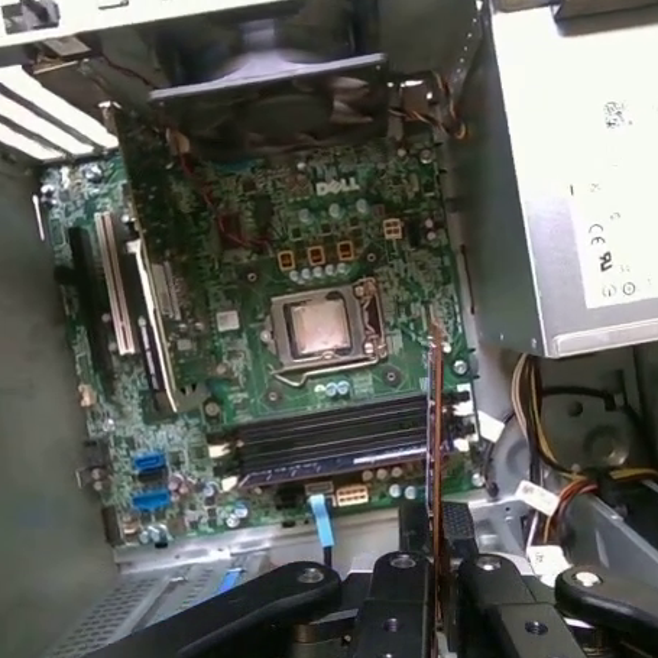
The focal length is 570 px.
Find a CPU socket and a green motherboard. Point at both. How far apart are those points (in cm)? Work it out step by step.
CPU socket: pixel (330, 327), depth ≈ 35.2 cm
Green motherboard: pixel (297, 278), depth ≈ 35.2 cm
Difference across the image ≈ 3.7 cm
Depth difference = 35.2 - 35.2 = 0.0 cm
Straight-line distance = sqrt(difference across the image^2 + depth difference^2) = sqrt(3.7^2 + 0.0^2) = 3.7 cm
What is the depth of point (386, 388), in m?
0.36
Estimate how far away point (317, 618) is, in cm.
10.5
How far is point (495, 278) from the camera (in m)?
0.29
